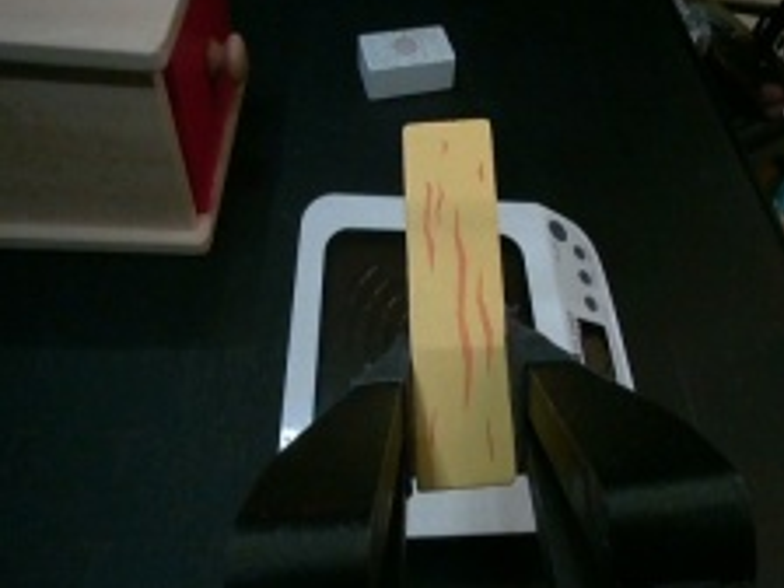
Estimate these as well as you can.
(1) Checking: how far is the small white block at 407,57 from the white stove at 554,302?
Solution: 19.8 cm
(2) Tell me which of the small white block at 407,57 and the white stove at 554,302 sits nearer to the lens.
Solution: the white stove
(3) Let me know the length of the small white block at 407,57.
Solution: 7.1 cm
